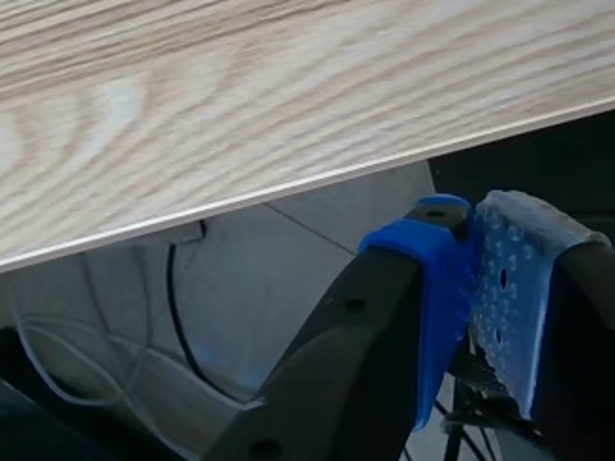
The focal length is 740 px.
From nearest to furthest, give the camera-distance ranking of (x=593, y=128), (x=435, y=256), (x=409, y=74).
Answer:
(x=435, y=256), (x=409, y=74), (x=593, y=128)

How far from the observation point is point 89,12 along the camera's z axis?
6.98 inches

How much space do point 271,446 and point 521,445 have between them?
1.115 feet

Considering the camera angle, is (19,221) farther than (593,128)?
No

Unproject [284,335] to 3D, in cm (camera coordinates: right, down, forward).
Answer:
(-2.5, 12.9, 93.2)

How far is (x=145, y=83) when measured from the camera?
0.571 feet

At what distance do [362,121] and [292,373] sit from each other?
9.1 cm

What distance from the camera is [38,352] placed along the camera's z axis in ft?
3.18

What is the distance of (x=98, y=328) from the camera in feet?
3.27

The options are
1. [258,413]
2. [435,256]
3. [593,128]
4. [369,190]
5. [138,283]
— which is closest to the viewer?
[258,413]

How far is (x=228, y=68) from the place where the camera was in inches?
6.65

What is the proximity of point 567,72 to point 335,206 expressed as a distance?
2.493 ft

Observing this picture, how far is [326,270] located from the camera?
36.03 inches

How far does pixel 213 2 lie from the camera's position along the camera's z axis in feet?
0.56

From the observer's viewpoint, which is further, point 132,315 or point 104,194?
point 132,315

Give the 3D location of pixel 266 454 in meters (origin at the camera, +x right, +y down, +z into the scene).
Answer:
(-0.004, 0.020, 0.070)

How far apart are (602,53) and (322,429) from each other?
0.368 feet

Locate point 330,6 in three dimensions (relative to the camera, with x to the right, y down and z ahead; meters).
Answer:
(0.005, -0.050, 0.163)

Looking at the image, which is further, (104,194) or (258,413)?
(104,194)

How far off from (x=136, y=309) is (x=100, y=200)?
828 mm

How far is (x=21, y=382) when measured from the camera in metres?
0.92

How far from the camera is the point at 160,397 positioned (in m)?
0.98

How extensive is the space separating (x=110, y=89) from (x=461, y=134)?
81 mm
